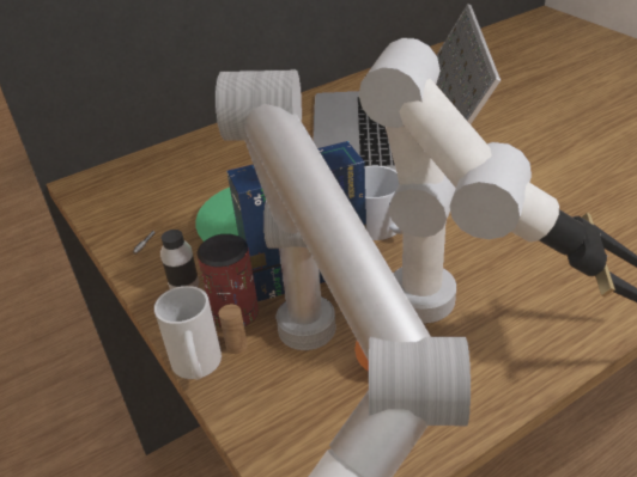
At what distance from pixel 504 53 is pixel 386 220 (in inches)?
28.46

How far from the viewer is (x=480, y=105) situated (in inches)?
43.91

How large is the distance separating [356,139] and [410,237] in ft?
1.53

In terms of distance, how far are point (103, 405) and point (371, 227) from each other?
1204 millimetres

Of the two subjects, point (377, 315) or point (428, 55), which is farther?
point (428, 55)

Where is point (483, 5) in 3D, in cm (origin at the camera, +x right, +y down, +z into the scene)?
(39.3, -55.6, 166.0)

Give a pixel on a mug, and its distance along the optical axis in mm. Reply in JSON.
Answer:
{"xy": [188, 331], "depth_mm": 832}

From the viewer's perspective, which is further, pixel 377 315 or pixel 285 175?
pixel 285 175

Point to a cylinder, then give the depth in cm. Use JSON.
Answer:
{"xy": [232, 329], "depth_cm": 88.7}

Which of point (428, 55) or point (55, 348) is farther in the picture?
point (55, 348)

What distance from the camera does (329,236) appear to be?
1.667 ft

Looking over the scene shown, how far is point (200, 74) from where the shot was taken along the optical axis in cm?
133.6

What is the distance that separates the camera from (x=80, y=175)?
1.29 metres

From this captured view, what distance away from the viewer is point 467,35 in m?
1.27

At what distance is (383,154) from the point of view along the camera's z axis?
49.32 inches

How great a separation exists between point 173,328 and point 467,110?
0.61 m

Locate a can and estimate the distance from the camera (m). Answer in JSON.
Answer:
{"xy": [228, 275], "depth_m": 0.886}

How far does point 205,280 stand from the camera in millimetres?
906

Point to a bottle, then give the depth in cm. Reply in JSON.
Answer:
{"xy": [177, 260], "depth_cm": 97.5}

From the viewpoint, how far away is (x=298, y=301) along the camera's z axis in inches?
34.49

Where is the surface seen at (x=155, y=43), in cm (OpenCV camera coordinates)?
(-29.2, -34.9, 125.5)
